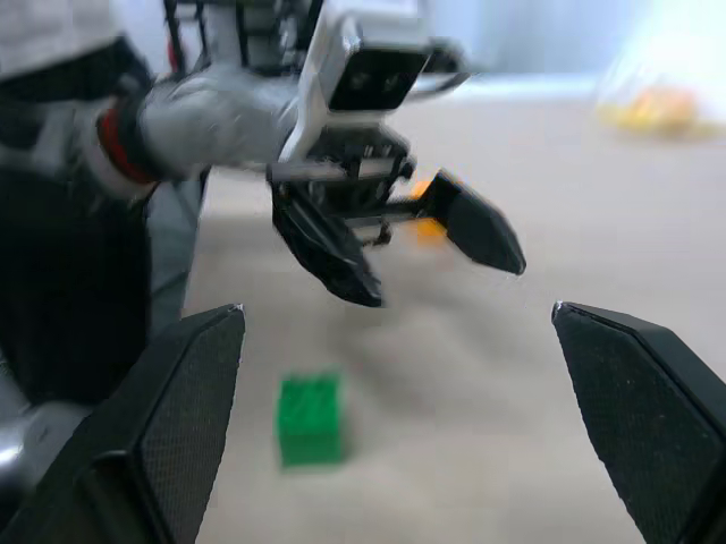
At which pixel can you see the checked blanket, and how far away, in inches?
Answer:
Not visible.
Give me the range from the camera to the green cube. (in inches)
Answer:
7.8in.
